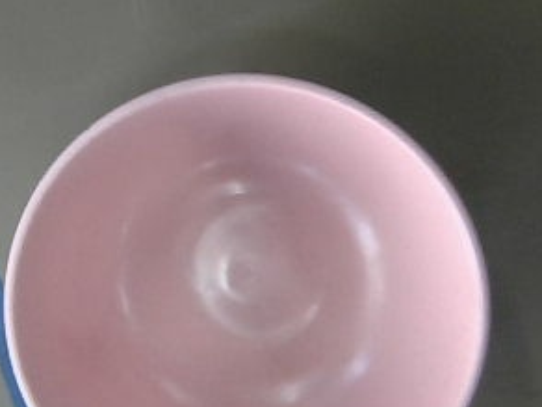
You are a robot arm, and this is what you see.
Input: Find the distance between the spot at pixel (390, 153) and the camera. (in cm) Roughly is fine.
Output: 24 centimeters.
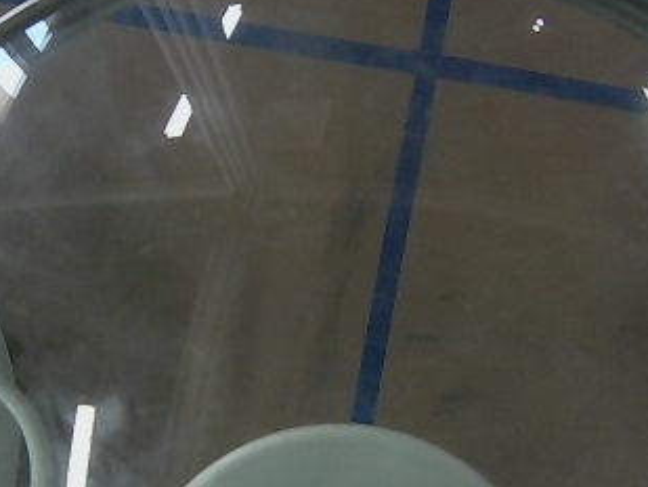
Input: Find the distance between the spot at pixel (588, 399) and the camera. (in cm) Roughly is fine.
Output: 41 centimeters.
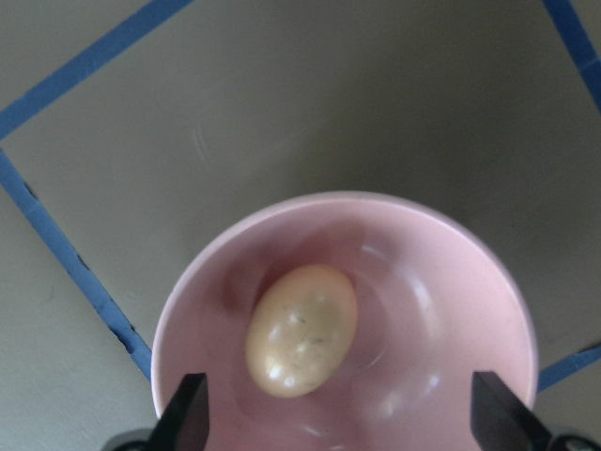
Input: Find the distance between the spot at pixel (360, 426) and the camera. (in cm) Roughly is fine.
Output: 20 centimeters.
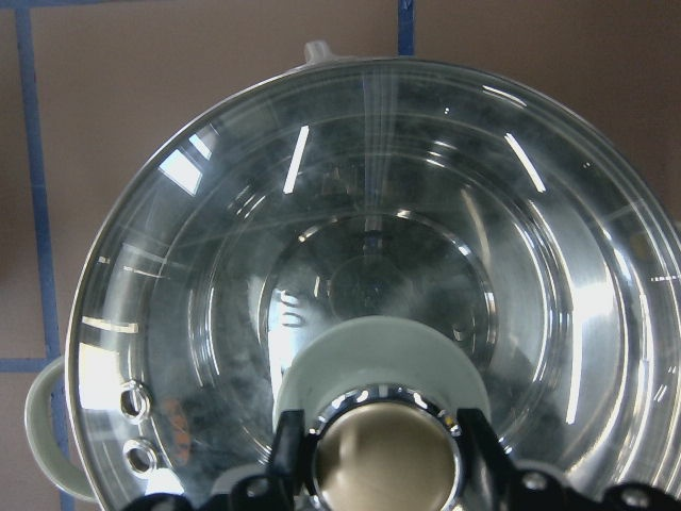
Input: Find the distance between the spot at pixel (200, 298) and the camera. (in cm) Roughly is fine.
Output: 24 centimeters.
